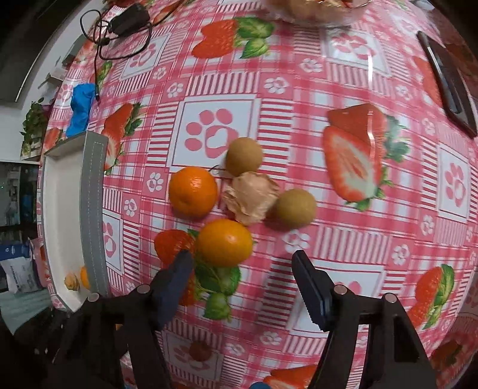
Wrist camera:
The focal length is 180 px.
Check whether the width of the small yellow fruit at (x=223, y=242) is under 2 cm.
No
